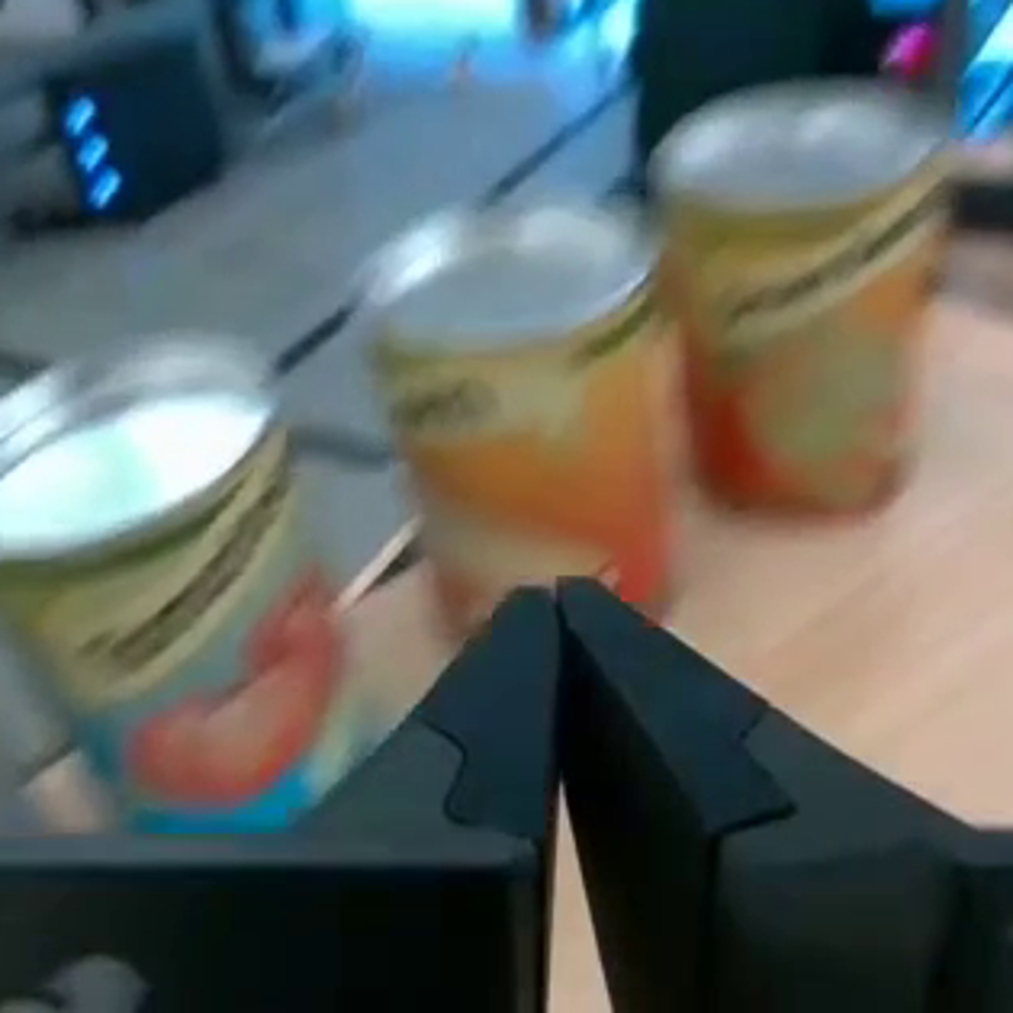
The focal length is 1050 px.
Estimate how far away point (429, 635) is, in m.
0.281
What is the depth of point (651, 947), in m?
0.072
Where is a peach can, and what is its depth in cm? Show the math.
Position in the image: (509, 294)
Endpoints: (394, 431), (662, 396)
Size in pixels = √((662 - 394)² + (431 - 396)²) = 270 px
Physical size ≈ 6.0 cm
Depth = focal length × physical size / size in pixels = 1050 × 6.0 / 270 = 23.3 cm
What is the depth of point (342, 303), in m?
2.748
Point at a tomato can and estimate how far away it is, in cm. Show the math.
Position in the image: (107, 503)
Endpoints: (43, 681), (295, 503)
Size in pixels = √((295 - 43)² + (681 - 503)²) = 309 px
Physical size ≈ 5.7 cm
Depth = focal length × physical size / size in pixels = 1050 × 5.7 / 309 = 19.4 cm
